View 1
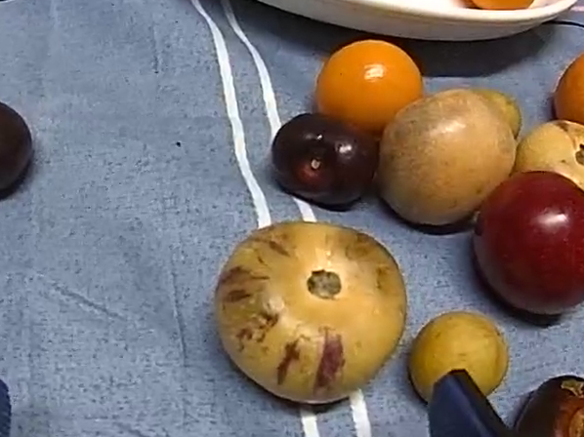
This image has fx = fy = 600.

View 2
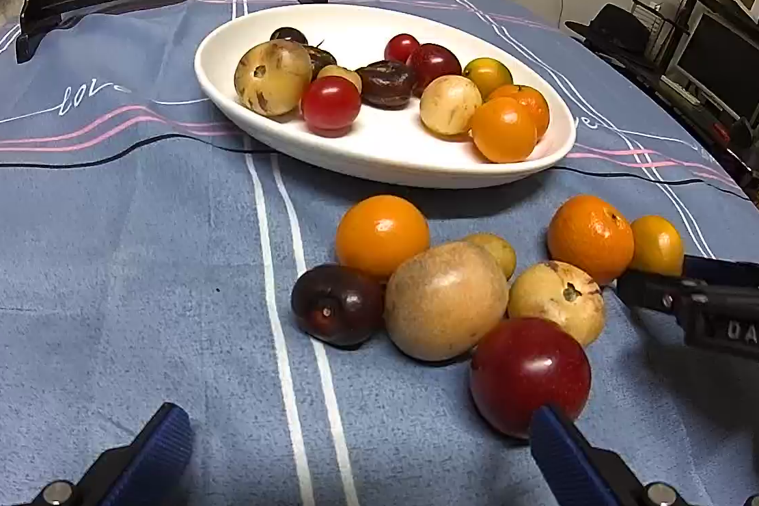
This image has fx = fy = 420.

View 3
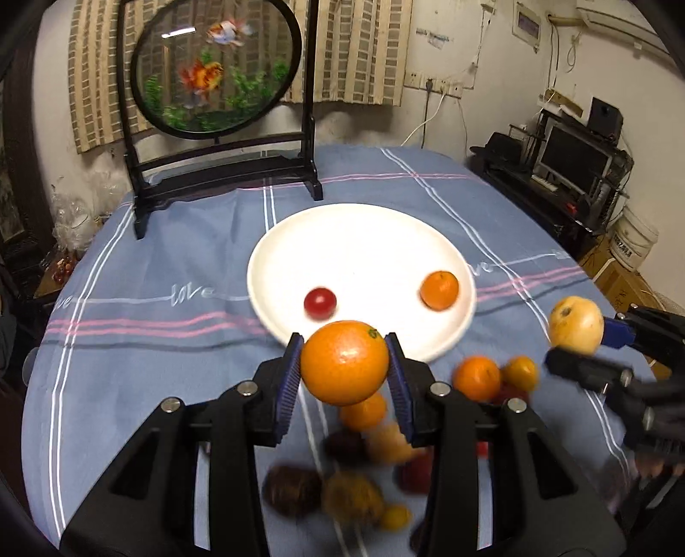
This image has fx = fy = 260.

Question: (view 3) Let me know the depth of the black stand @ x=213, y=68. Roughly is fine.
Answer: The black stand @ x=213, y=68 sits about 0.29 m away.

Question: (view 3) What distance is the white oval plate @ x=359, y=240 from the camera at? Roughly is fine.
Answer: Approximately 0.36 m.

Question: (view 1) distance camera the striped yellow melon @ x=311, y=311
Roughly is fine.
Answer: It's about 0.13 m away.

